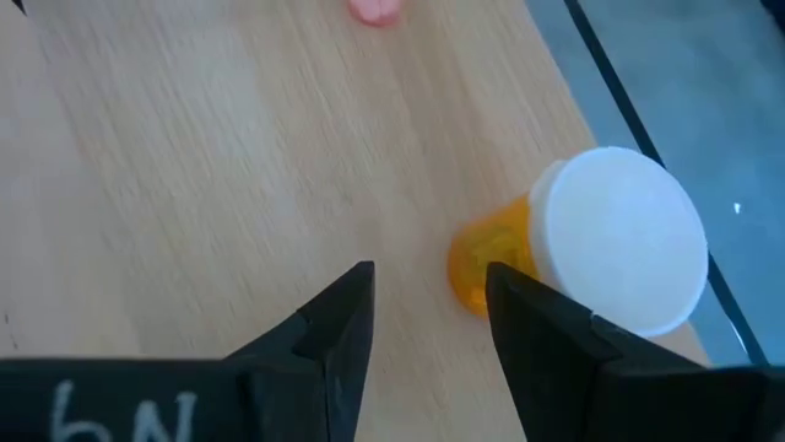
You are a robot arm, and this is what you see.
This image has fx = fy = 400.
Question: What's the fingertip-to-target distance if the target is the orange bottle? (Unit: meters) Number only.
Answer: 0.041

